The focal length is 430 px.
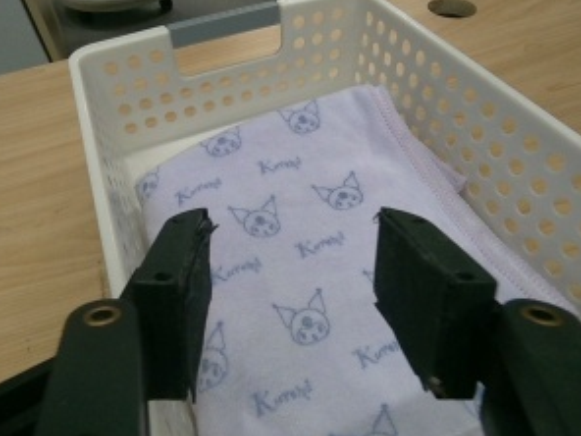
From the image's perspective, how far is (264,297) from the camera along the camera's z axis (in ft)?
0.673

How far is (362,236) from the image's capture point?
0.775 ft

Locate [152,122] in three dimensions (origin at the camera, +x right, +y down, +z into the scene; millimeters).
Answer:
(-101, -70, 304)

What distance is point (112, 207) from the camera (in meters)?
0.184

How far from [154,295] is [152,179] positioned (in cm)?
18.9

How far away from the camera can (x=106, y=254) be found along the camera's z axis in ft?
0.518

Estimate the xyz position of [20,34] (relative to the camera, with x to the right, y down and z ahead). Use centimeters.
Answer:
(-75.7, -51.6, 112.2)

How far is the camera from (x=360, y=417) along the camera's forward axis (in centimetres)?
18.1

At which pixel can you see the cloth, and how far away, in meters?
(305, 277), 0.216 meters

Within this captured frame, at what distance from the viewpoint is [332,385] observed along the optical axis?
0.187 meters

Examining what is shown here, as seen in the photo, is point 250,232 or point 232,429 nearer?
point 232,429

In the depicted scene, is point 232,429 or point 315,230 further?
point 315,230

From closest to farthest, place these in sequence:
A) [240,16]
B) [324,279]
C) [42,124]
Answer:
[324,279]
[240,16]
[42,124]

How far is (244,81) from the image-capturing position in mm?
316

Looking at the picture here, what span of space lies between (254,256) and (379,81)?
176mm

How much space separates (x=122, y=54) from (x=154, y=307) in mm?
244

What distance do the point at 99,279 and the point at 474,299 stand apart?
0.225m

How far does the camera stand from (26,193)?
289 millimetres
